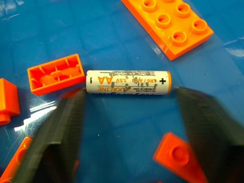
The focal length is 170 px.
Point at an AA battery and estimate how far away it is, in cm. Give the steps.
Position in the image: (128, 82)
Opposite edges: (85, 82), (171, 82)
Apparent size = 171 − 85 = 86 px
True size ≈ 5.1 cm
Depth = focal length × true size / apparent size = 170 × 5.1 / 86 = 10.1 cm
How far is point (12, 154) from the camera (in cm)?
9.9
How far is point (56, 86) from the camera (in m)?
0.104
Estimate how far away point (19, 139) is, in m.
0.102
